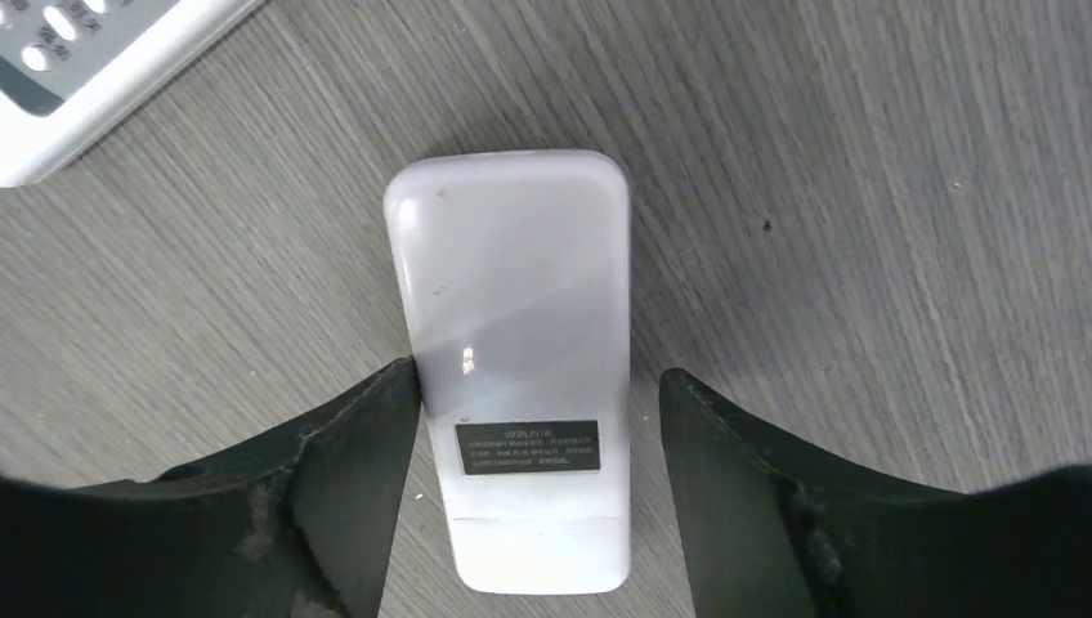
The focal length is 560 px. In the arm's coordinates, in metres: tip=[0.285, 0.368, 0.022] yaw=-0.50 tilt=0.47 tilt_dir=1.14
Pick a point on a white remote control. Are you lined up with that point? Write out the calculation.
White remote control: at (93, 52)
Spot straight below the gripper: (537, 373)
Error right in the image: about -0.086 m
Error up in the image: about 0.078 m
Image right, in the arm's axes = (cos(yaw), sin(yaw)) = (cos(-0.50), sin(-0.50)) = (0.878, -0.479)
Image up, in the arm's axes = (-sin(yaw), cos(yaw)) = (0.479, 0.878)
Move = error right * image right + error up * image up = -0.086 * (0.878, -0.479) + 0.078 * (0.479, 0.878) = (-0.038, 0.110) m
Goal = tip + move = (0.285, 0.368) + (-0.038, 0.110) = (0.247, 0.478) m
Length of the move = sqrt((-0.038)^2 + 0.110^2) = 0.116 m
Lined up (within 0.02 m)? 0.116 >= 0.02, so no
